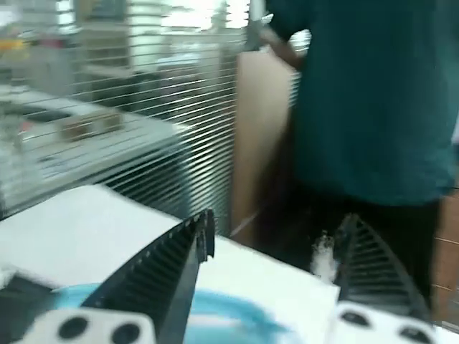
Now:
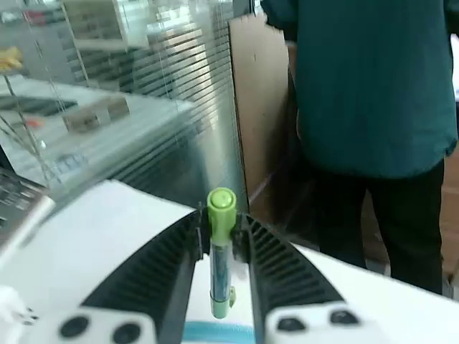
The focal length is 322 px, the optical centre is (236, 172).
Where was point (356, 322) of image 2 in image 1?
on the gripper
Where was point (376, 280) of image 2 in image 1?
hidden
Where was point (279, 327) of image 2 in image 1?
on the gripper
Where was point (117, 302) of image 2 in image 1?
on the gripper
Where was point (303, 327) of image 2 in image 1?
on the gripper
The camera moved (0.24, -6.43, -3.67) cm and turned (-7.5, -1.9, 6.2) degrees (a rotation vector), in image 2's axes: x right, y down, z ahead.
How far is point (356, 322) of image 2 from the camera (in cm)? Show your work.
In image 1: it moves with the camera, so can't triangulate
Estimated depth ≈ 7.5 cm
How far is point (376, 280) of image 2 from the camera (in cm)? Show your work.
In image 1: hidden, so can't triangulate
Estimated depth ≈ 47.2 cm
